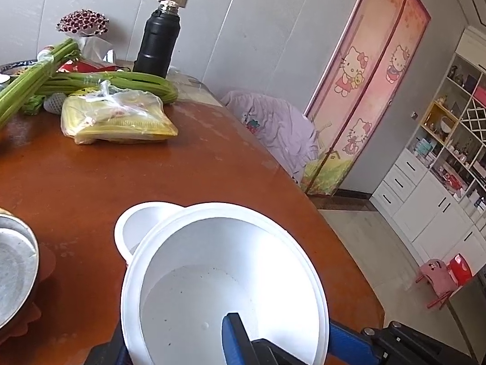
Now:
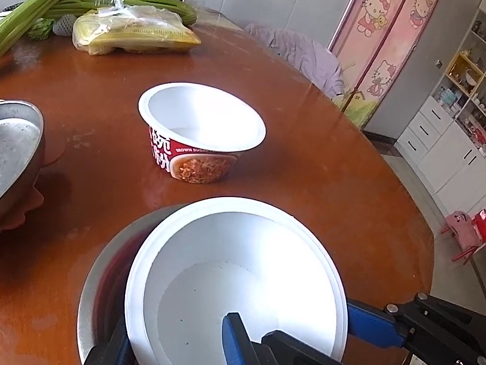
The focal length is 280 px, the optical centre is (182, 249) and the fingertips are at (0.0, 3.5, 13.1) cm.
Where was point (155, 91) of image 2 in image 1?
[129, 215]
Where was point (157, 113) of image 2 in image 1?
[130, 237]
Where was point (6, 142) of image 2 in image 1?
[6, 253]
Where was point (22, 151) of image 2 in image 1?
[21, 267]
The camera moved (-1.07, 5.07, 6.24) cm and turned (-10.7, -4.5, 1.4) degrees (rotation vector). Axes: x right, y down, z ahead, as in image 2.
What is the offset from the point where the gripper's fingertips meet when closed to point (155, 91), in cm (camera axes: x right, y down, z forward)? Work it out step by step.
In image 1: (129, 215)
Lens distortion: too large to triangulate
Estimated depth ≈ 21.7 cm
Right of the camera ≈ -2.4 cm
Down from the camera ≈ -13.8 cm
From the fingertips = (right, down, depth) - fingertips = (-2.4, -13.8, 21.7) - (0.0, 3.5, 13.1) = (-2.4, -17.3, 8.6) cm
Would closing now pinch that exact spot? no
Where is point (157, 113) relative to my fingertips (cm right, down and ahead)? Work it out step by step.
In image 1: (130, 237)
Lens distortion: too large to triangulate
Estimated depth ≈ 23.2 cm
Right of the camera ≈ -2.2 cm
Down from the camera ≈ -12.3 cm
From the fingertips = (right, down, depth) - fingertips = (-2.2, -12.3, 23.2) - (0.0, 3.5, 13.1) = (-2.2, -15.8, 10.1) cm
Would closing now pinch that exact spot? no
